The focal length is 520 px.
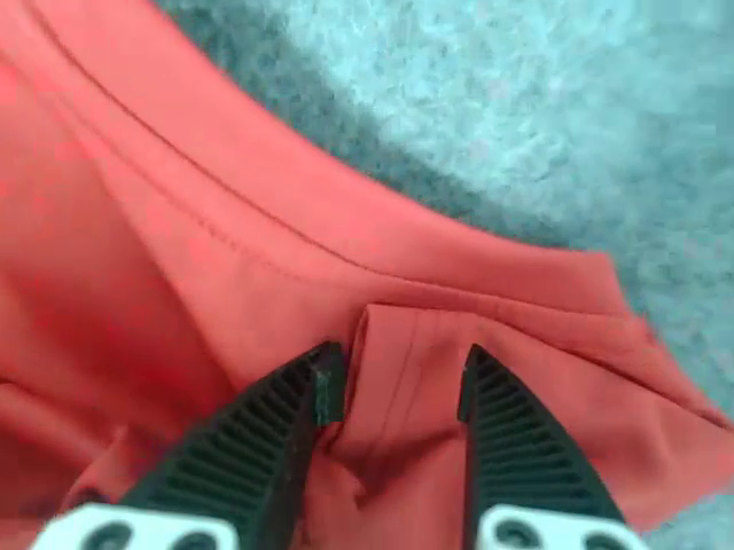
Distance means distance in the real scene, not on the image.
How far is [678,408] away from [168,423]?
0.125 m

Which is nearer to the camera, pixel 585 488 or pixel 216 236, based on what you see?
pixel 585 488

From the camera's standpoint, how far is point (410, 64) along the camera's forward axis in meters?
0.104

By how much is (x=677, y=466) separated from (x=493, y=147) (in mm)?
84

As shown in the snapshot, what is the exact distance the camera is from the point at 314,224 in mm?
111

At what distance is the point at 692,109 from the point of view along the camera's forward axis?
0.106 m

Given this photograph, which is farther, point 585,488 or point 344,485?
point 344,485

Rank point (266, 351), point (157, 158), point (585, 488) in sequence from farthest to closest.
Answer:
1. point (266, 351)
2. point (157, 158)
3. point (585, 488)

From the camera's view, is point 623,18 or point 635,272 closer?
point 623,18

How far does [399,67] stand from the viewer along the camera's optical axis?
0.342 ft

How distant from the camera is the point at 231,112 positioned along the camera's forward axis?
10.0 cm

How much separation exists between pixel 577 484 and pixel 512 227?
5.7 cm

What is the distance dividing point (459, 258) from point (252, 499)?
6.2 centimetres

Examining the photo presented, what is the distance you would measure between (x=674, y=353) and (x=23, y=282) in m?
0.160

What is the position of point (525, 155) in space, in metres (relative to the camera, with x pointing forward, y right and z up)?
(0.112, 0.032, 0.026)

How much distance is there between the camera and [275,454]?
0.092 m

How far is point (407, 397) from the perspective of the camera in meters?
0.126

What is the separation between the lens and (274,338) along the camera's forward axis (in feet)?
0.410

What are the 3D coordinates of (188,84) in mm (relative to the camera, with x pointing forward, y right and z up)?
(98, -36, 36)

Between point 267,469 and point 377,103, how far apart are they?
0.074 m

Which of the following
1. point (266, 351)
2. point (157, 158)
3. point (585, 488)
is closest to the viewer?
point (585, 488)

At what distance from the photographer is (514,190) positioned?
0.116 metres

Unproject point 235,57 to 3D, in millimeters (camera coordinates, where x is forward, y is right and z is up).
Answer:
(105, -29, 44)
